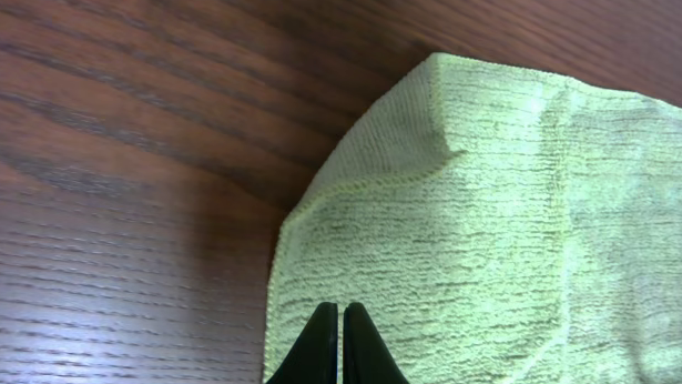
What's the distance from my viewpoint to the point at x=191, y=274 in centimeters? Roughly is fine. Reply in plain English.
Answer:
In this image, the depth of the point at x=191, y=274 is roughly 13 cm.
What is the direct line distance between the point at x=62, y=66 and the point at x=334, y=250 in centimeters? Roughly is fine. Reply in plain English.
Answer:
The straight-line distance between the point at x=62, y=66 and the point at x=334, y=250 is 11 cm.
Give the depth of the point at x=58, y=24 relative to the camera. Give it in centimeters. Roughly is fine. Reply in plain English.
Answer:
The distance from the camera to the point at x=58, y=24 is 11 cm.
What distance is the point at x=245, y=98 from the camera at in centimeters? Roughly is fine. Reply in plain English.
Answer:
From the lens, the point at x=245, y=98 is about 13 cm away.
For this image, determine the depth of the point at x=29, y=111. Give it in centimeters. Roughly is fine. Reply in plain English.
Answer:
From where the picture was taken, the point at x=29, y=111 is about 11 cm away.
